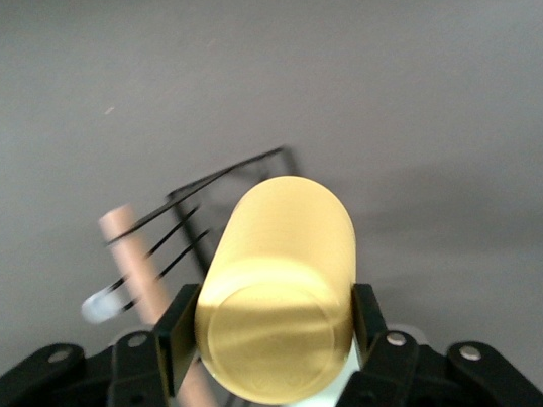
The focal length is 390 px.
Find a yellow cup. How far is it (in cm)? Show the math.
Location: (275, 309)
Endpoints: (202, 286), (351, 293)
Size in pixels = √((351 - 202)² + (293 - 286)²) = 149 px
Actual size ≈ 5.2 cm
Depth = focal length × actual size / size in pixels = 390 × 5.2 / 149 = 13.6 cm
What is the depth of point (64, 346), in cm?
10.8
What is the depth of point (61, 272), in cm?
43.3
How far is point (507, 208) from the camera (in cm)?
34.6
